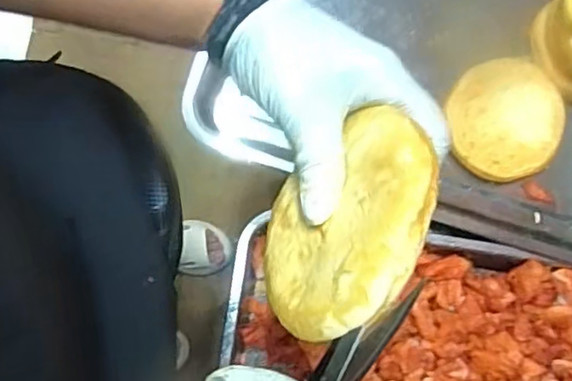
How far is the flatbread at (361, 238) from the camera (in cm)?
28.7
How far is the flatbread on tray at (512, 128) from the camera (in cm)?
58.4
